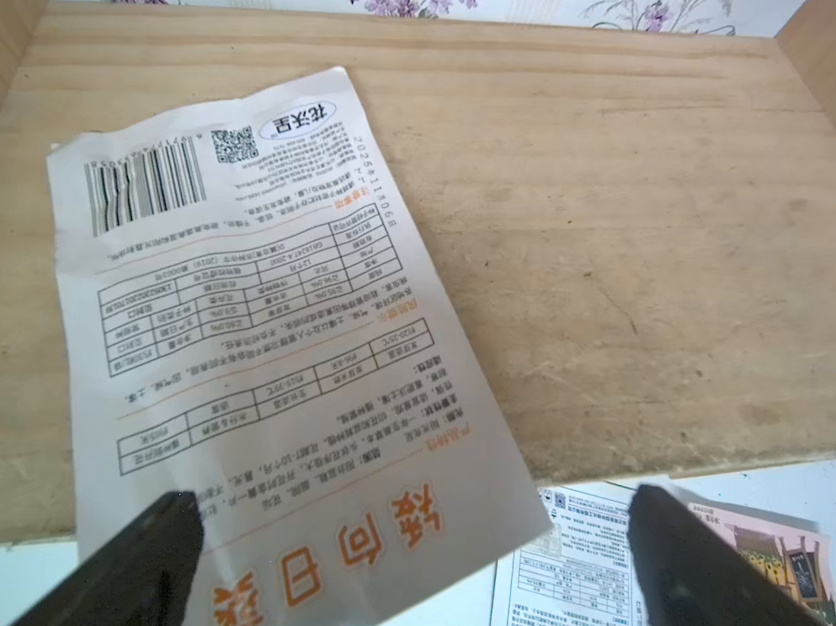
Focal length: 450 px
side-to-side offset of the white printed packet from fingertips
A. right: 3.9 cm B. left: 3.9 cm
B

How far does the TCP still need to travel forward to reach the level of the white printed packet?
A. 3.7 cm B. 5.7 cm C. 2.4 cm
A

